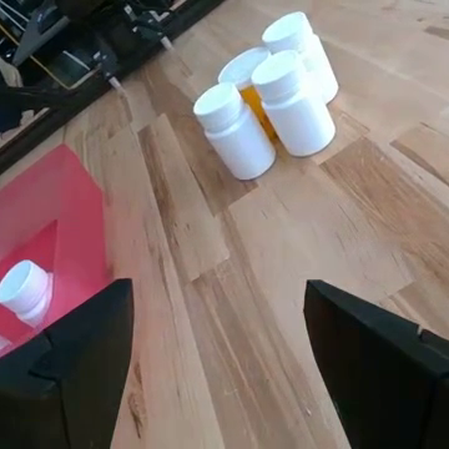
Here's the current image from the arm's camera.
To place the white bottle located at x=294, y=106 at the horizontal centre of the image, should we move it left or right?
left
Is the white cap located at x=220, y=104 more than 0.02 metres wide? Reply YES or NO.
YES.
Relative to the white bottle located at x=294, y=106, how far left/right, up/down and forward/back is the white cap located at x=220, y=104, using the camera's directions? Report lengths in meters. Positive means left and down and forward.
0.052, -0.004, 0.008
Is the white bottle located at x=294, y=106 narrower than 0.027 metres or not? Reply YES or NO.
NO.
